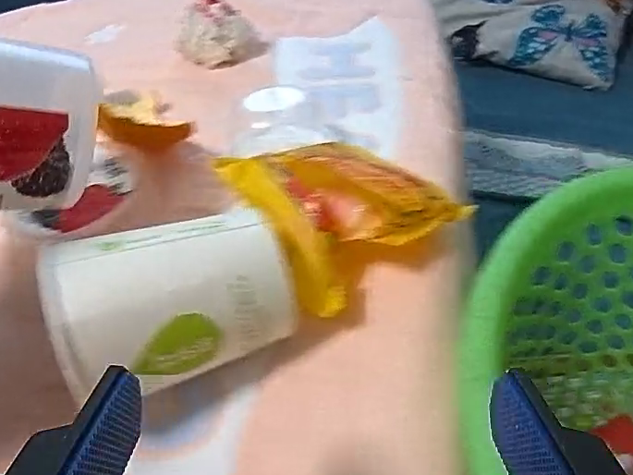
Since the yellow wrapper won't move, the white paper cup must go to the right in the image to meet it.
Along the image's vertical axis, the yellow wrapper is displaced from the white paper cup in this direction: up.
